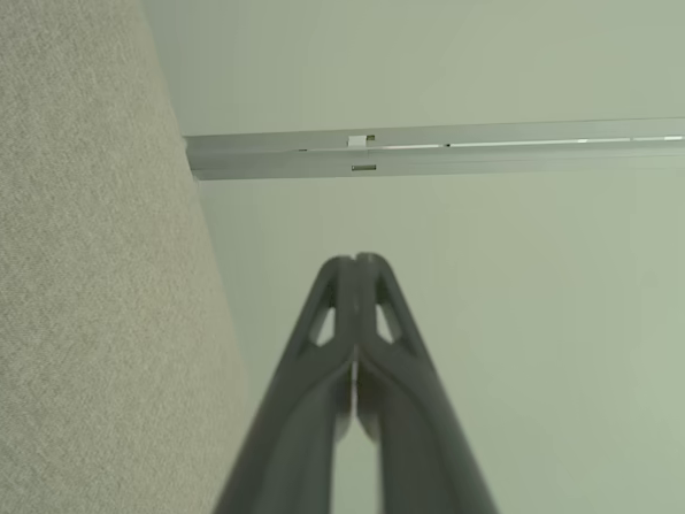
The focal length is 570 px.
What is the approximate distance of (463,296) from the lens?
2.932 feet

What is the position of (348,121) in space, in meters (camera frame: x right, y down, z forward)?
(0.009, -0.180, 0.739)

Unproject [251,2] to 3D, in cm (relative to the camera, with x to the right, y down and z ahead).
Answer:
(-10.7, -29.9, 64.9)

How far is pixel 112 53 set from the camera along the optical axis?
291 millimetres

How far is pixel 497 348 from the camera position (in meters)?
0.947

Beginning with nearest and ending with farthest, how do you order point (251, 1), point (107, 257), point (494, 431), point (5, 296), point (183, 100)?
point (5, 296) < point (107, 257) < point (251, 1) < point (183, 100) < point (494, 431)

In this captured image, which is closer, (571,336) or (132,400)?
(132,400)

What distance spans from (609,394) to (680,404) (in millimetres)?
125

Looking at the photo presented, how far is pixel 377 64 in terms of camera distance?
687mm

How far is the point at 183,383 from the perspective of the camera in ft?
1.270

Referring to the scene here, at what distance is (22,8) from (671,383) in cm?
104.1

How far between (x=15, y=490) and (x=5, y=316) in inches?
2.67

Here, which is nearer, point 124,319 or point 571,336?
point 124,319

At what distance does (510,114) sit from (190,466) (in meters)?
0.556

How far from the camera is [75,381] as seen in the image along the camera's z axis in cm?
25.3

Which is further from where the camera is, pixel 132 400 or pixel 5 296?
pixel 132 400

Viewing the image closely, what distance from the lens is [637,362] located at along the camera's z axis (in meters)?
0.923

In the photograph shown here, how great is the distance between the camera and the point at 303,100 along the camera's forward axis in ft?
2.373

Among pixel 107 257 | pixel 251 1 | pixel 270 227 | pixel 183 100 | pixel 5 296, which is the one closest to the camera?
pixel 5 296

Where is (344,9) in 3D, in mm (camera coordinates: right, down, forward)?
(3, -290, 648)

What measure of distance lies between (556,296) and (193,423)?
640 mm

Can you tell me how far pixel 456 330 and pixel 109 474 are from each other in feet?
2.372

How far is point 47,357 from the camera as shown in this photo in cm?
23.3
